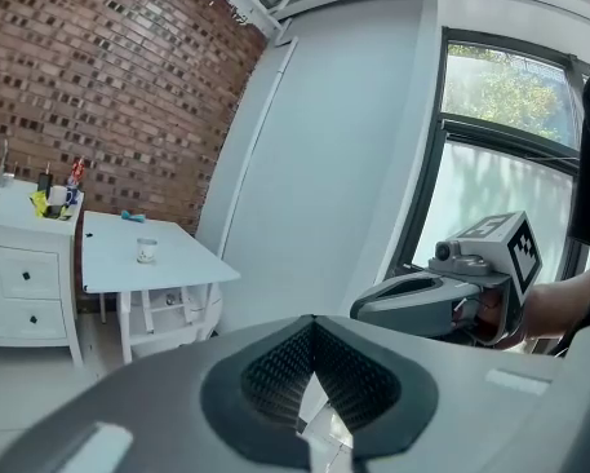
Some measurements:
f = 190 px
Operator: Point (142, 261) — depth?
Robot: Roughly 62.7 centimeters from the viewpoint.
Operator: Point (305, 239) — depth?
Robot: Roughly 94.8 centimeters from the viewpoint.
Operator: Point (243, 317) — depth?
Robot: Roughly 117.1 centimeters from the viewpoint.
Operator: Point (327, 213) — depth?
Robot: Roughly 89.0 centimeters from the viewpoint.
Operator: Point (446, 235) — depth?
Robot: Roughly 81.6 centimeters from the viewpoint.
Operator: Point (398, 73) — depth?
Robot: Roughly 69.6 centimeters from the viewpoint.
